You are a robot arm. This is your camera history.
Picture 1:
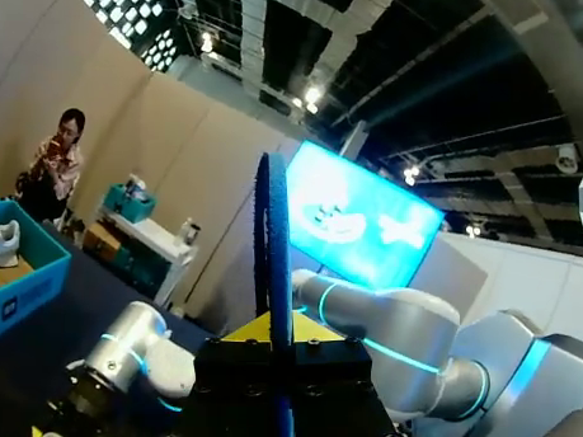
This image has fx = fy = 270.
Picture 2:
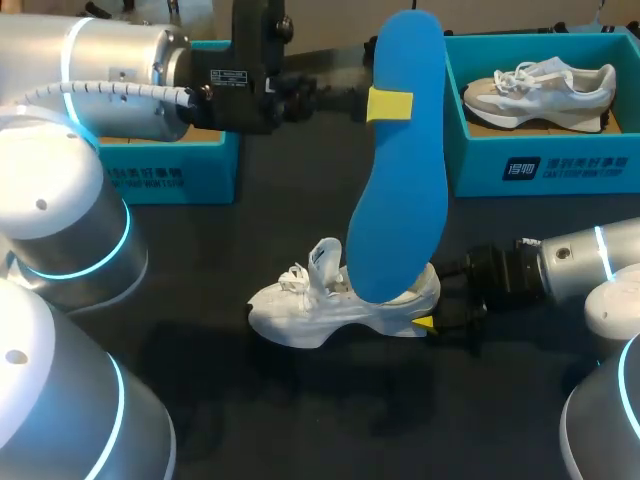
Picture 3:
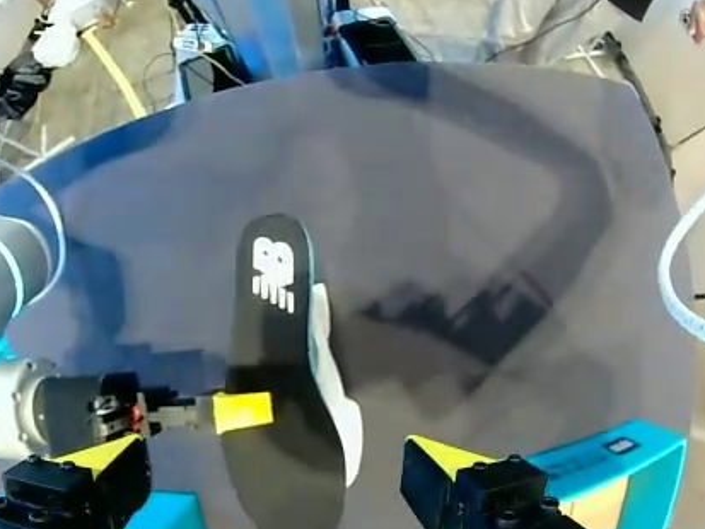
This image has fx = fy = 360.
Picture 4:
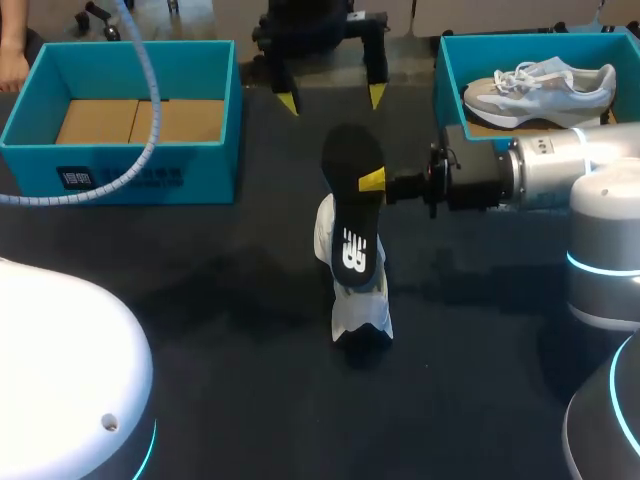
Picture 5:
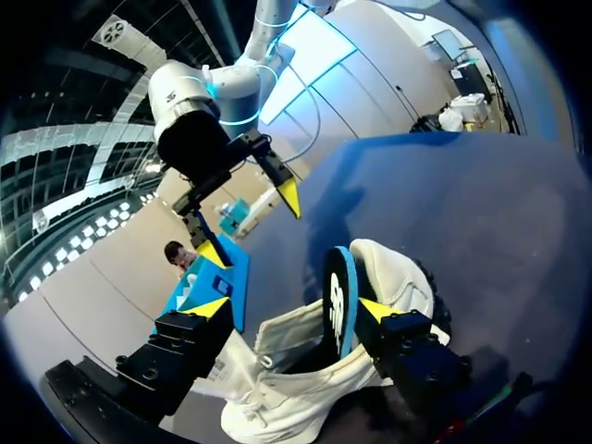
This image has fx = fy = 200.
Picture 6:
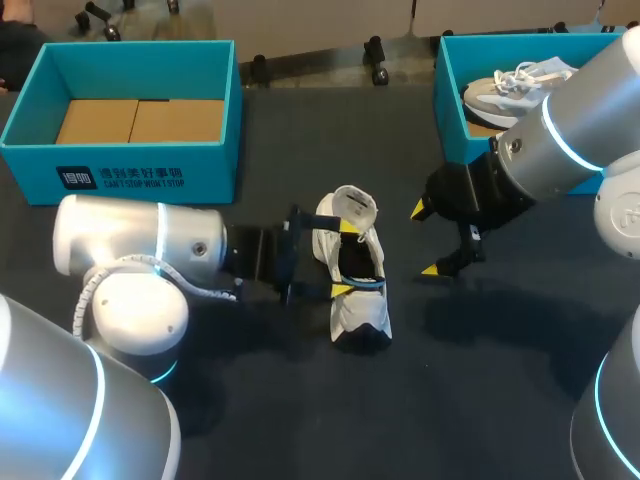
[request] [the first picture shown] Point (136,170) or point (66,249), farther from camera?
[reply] Point (136,170)
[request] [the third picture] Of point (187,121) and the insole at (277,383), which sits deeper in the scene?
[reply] Point (187,121)
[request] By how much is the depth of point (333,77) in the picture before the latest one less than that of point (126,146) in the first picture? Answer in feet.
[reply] 1.6 feet
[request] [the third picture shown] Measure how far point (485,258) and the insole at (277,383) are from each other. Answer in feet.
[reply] ~1.2 feet
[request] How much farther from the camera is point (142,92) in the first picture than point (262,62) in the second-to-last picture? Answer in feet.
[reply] 5.7 feet
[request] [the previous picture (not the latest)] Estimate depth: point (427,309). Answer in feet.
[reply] ~0.3 feet
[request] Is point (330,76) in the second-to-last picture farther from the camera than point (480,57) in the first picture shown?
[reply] No
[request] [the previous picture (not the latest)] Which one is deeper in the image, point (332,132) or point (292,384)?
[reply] Point (332,132)
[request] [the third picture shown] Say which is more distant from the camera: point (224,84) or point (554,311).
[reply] Point (224,84)
